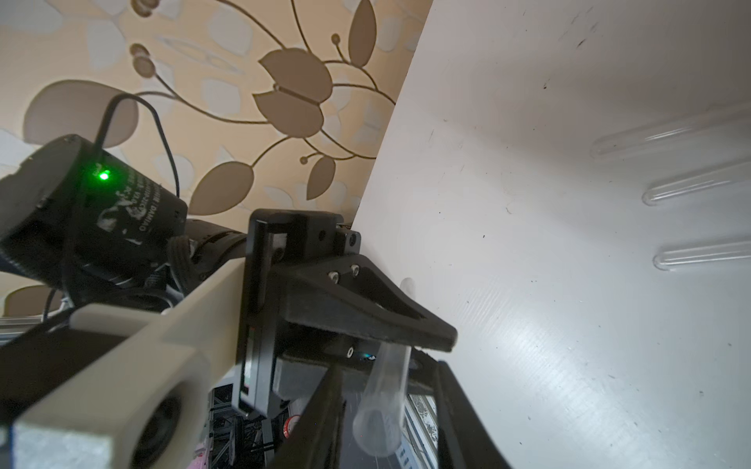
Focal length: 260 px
- What is the current distance between the fingertips and the test tube at (624,144)? Report lengths in centimeters. A rough figure will do. Spell it out.
- Twenty-eight centimetres
